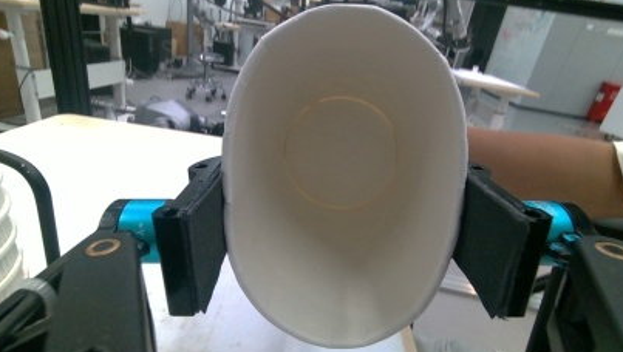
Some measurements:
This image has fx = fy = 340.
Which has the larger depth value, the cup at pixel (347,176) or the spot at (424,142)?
the cup at pixel (347,176)
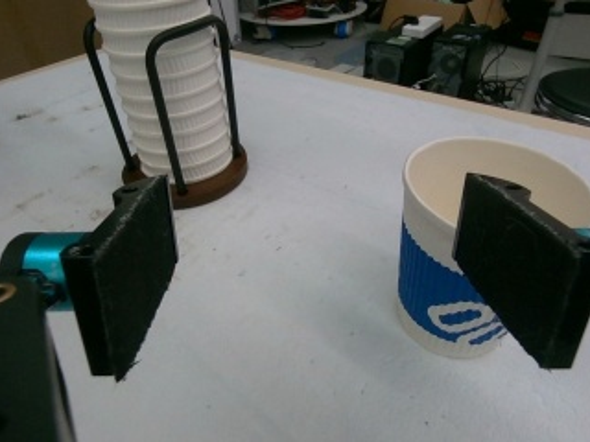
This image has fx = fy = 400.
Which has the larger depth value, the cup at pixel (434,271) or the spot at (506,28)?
the spot at (506,28)
